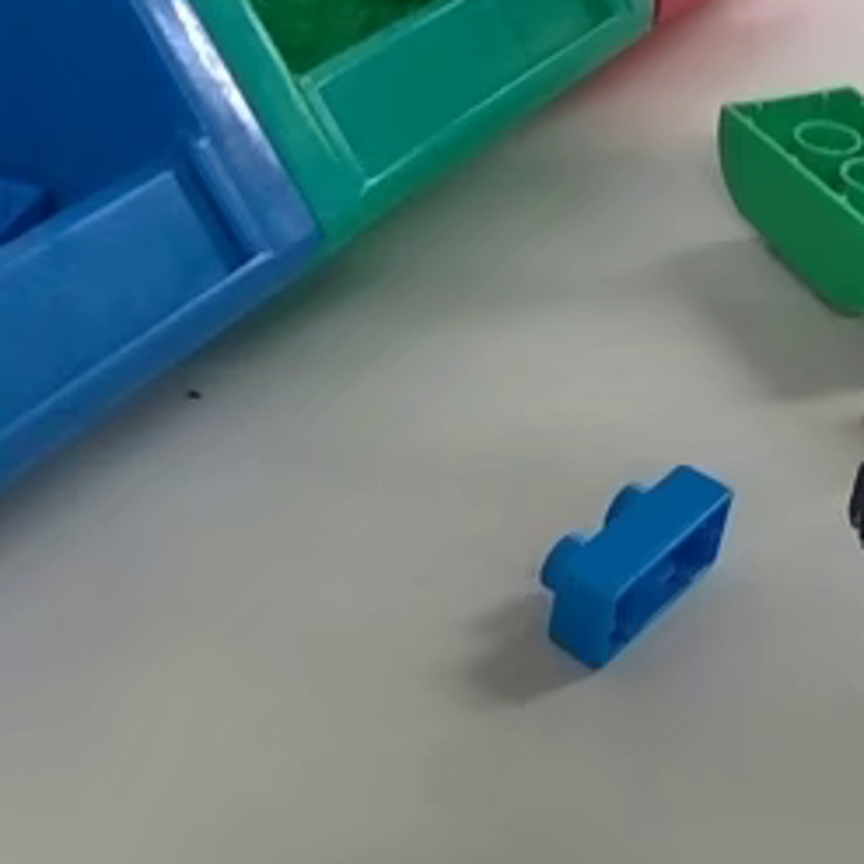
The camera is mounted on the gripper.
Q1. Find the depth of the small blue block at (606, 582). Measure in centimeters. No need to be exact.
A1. 19 cm

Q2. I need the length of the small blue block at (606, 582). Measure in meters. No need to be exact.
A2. 0.03 m

